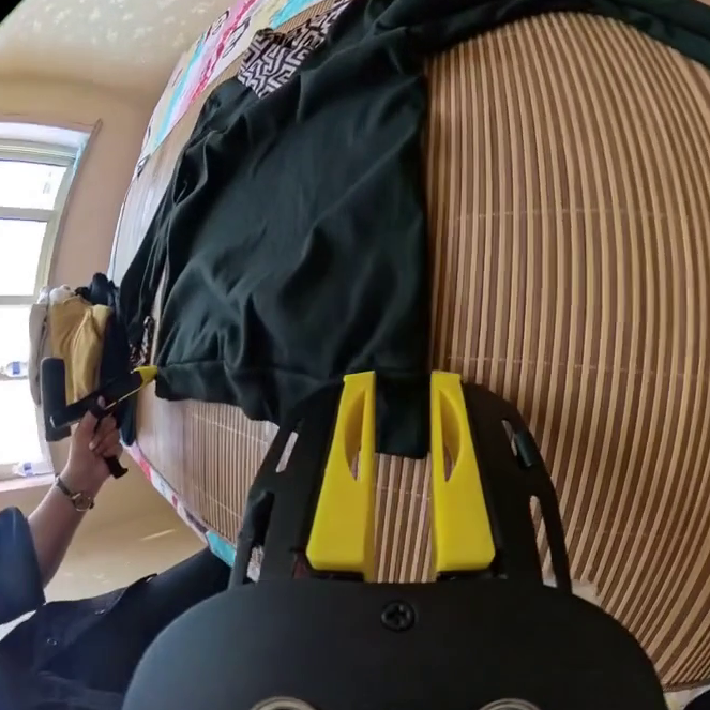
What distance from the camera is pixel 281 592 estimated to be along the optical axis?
0.146 ft

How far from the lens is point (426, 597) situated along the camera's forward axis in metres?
0.041

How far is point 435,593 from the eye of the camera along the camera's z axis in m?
0.041

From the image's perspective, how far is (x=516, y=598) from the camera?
3.8 centimetres

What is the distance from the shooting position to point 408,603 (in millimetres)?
41

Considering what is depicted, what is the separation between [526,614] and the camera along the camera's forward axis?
0.112ft

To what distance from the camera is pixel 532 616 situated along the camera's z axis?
0.034 m

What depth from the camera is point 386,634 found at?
3.6cm

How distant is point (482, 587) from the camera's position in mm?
41
